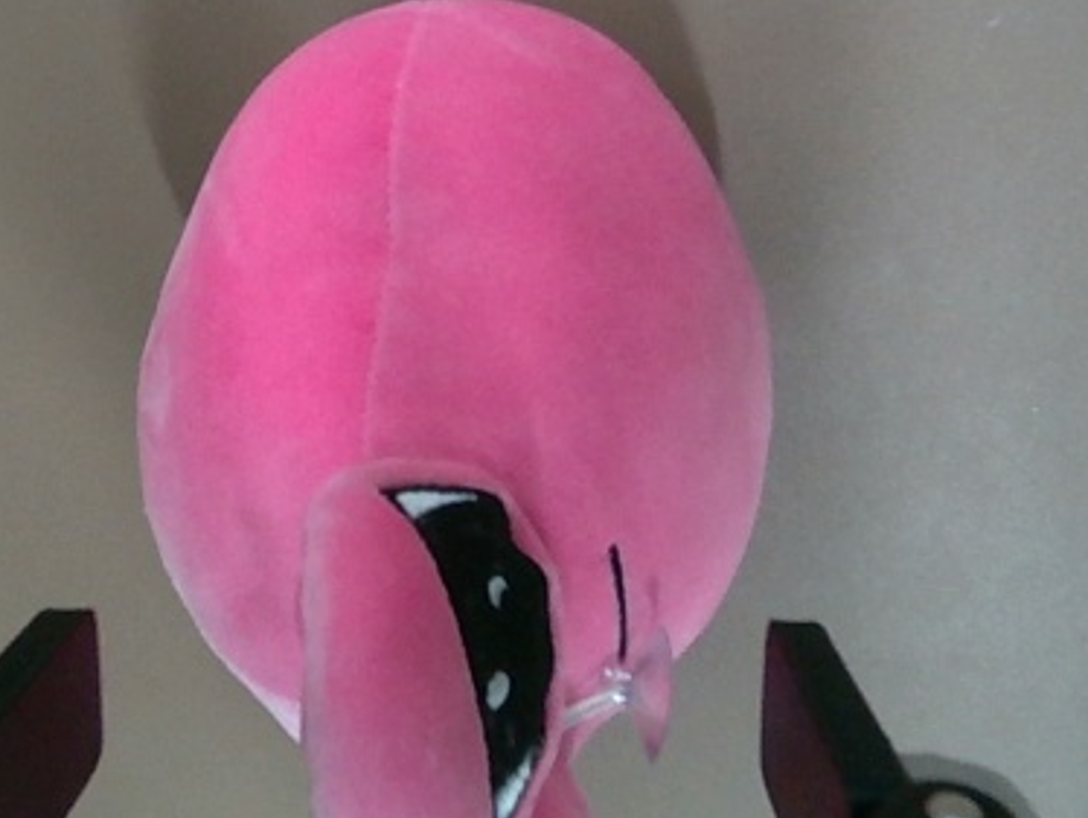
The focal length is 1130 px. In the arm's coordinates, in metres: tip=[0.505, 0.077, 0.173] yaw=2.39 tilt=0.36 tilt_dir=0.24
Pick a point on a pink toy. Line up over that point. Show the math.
Pink toy: pixel (452, 455)
Spot straight below the gripper: (432, 689)
Gap right in the picture ≈ -0.004 m
Gap up in the picture ≈ 0.021 m
Picture right, in the arm's axes = (cos(yaw), sin(yaw)) = (cos(2.39), sin(2.39)) = (-0.731, 0.683)
Picture up, in the arm's axes = (-sin(yaw), cos(yaw)) = (-0.683, -0.731)
Move = gap right * picture right + gap up * picture up = -0.004 * (-0.731, 0.683) + 0.021 * (-0.683, -0.731) = (-0.011, -0.018) m
Target = tip + move = (0.505, 0.077) + (-0.011, -0.018) = (0.494, 0.059) m
Length of the move = sqrt((-0.011)^2 + (-0.018)^2) = 0.021 m
Lined up already (within 0.02 m)? 0.021 >= 0.02, so no
